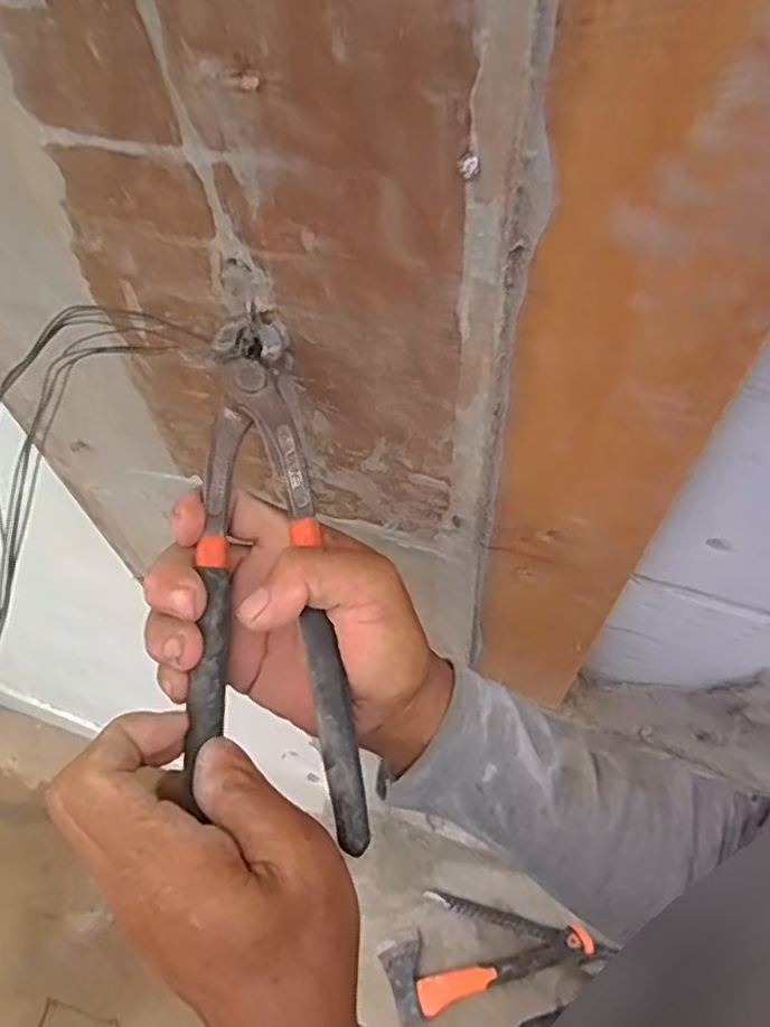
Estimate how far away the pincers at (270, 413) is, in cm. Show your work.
Edges: (260, 314), (341, 848)
Physical size ≈ 22.5 cm
Apparent size = √((341 − 260)² + (848 − 314)²) = 540 px
Focal length ≈ 680 px
Distance = focal length × physical size / apparent size = 680 × 22.5 / 540 = 28.3 cm
